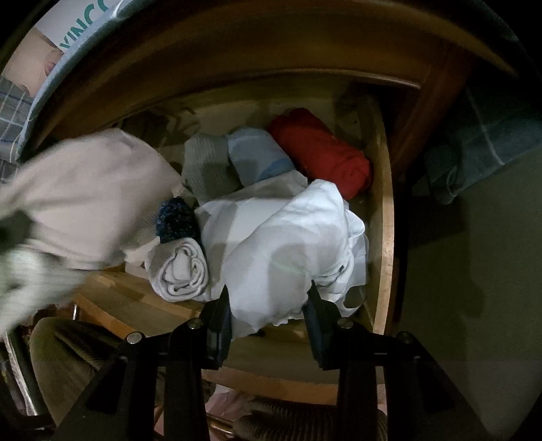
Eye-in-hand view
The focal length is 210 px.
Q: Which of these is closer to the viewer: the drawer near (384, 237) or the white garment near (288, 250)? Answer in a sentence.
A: The nearer to the camera, of the drawer near (384, 237) and the white garment near (288, 250), is the white garment.
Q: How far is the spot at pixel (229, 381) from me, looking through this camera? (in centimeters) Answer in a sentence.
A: The distance between the lens and the spot at pixel (229, 381) is 9 centimeters.
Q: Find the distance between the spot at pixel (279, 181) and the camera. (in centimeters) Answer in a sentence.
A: The spot at pixel (279, 181) lies at roughly 20 centimeters from the camera.
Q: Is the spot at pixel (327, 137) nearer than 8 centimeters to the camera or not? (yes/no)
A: No
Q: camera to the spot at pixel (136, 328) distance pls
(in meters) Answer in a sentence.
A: The depth of the spot at pixel (136, 328) is 0.12 meters.
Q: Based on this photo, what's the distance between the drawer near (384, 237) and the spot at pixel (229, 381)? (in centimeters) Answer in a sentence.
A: Measured in 3D, the distance from the drawer near (384, 237) to the spot at pixel (229, 381) is 15 centimeters.
